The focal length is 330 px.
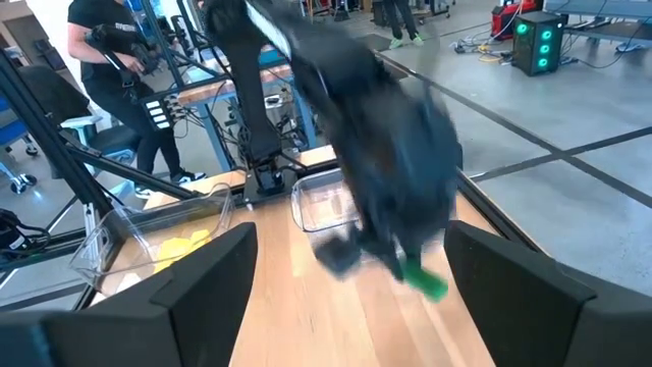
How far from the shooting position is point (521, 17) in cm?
299.9

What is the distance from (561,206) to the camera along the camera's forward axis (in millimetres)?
1549

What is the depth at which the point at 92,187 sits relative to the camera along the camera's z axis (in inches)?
25.88

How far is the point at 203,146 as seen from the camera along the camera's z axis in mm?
2821

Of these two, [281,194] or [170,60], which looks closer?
[281,194]

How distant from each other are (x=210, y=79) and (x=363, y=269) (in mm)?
1682

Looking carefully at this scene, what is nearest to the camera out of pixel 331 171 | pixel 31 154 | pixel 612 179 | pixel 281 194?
pixel 331 171

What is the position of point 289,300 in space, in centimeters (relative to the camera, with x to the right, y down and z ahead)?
(-5.0, 18.2, 49.2)

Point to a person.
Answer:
(113, 51)

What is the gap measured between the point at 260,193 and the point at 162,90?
147.5 centimetres

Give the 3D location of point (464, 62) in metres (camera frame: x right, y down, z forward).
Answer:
(1.583, -1.315, 3.655)

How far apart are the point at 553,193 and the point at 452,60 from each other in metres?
2.596

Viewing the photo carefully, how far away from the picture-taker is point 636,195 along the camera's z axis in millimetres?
1513

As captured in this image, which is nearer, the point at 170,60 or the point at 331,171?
the point at 331,171

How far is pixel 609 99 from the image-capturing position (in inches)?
91.35

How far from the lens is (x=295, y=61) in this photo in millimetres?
333

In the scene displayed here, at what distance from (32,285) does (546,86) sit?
3.973 m

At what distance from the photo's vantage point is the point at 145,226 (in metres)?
0.711
